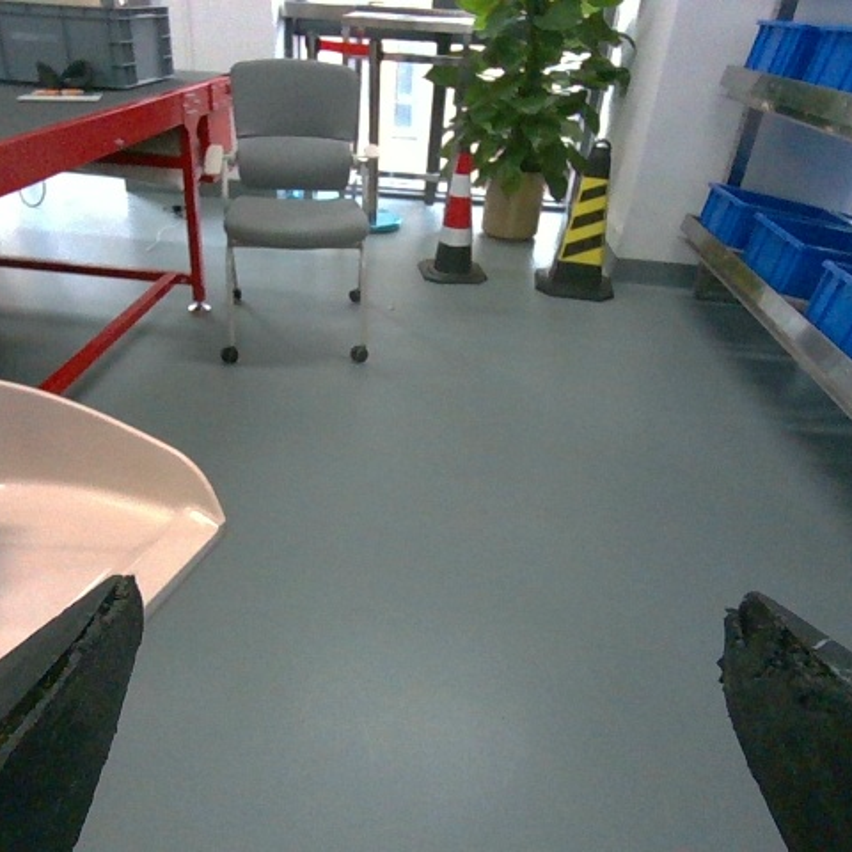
**The tray at (91,499) on the left side of the tool? Answer in JSON.**
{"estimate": true}

**How far should the end effector advance along its axis to be level with the tray at (91,499) (cm)? Answer in JSON.**
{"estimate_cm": 19.8}

